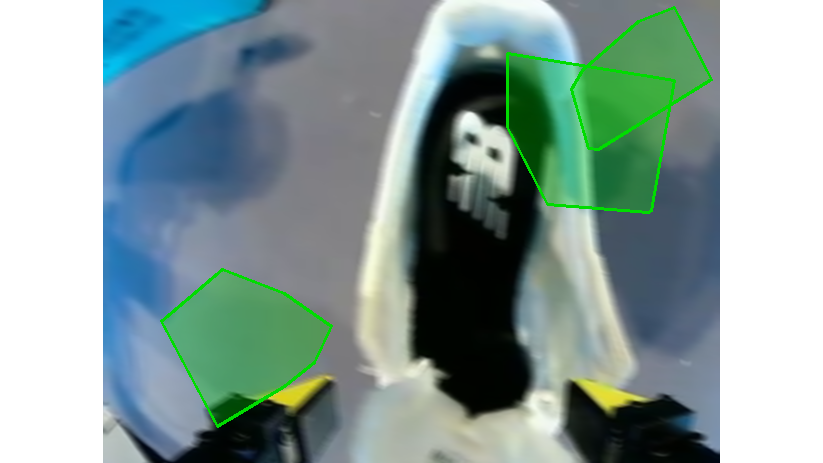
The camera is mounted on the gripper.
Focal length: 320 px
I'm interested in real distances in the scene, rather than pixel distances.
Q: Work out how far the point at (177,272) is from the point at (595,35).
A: 15.7 inches
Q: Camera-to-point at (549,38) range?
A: 2.7 inches
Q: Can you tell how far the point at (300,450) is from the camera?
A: 3.0 inches
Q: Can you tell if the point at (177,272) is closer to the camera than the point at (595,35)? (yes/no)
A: No
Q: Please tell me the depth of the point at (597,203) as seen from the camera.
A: 6.9 inches
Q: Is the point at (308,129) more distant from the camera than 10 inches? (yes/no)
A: No
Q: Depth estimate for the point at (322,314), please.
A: 8.9 inches
